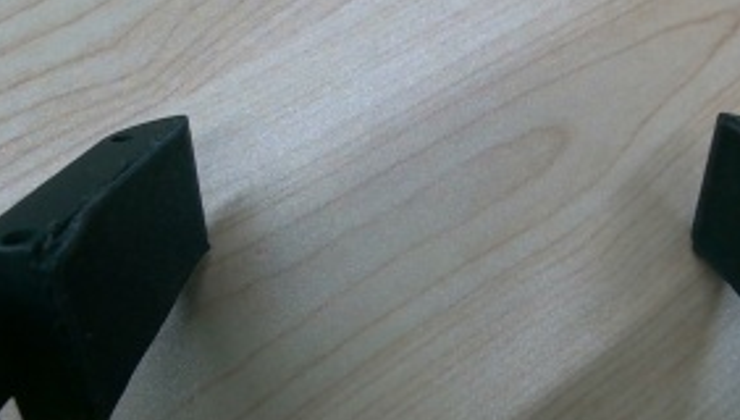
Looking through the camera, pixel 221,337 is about 111 millimeters away.
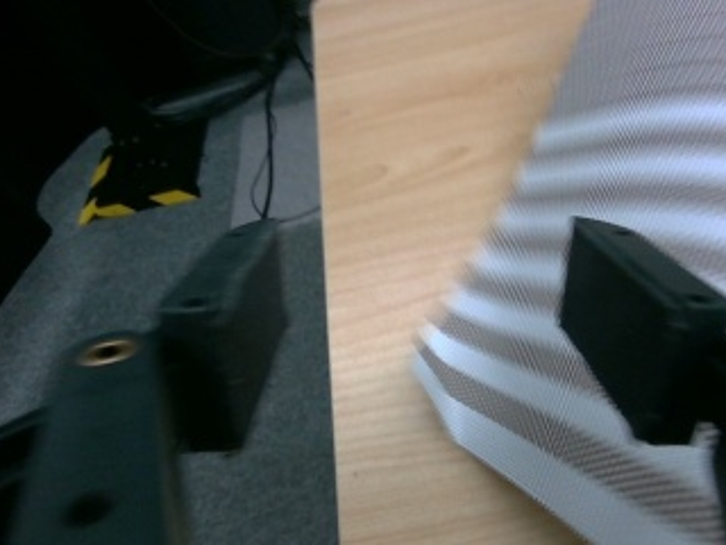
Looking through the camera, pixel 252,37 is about 1314 millimeters away.
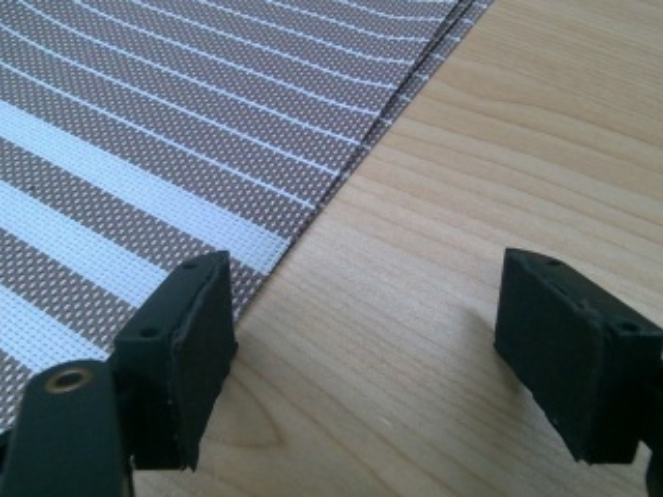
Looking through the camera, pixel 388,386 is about 104 millimeters away.
